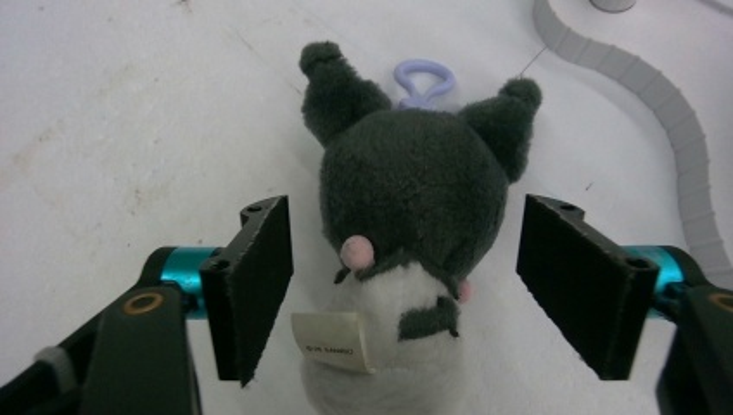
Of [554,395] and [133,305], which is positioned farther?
[554,395]

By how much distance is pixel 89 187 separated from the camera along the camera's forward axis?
176mm

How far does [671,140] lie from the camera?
0.156m

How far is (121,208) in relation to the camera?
17.0 centimetres

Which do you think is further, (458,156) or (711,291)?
(458,156)

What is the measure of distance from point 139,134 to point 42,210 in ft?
0.183

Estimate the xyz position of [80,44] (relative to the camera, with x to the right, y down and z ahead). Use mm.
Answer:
(-157, -89, 205)

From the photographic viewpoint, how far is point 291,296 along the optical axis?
151 millimetres

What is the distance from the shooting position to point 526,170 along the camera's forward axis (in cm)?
15.9

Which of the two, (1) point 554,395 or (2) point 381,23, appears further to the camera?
(2) point 381,23

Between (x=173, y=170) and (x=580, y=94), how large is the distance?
0.188 m

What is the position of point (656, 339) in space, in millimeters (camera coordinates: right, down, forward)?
(101, 46, 129)

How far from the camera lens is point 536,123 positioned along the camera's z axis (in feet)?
0.542

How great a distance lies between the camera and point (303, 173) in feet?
0.549

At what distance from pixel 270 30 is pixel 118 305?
0.558 ft

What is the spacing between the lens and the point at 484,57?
17.6cm

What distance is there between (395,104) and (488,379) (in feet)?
0.394
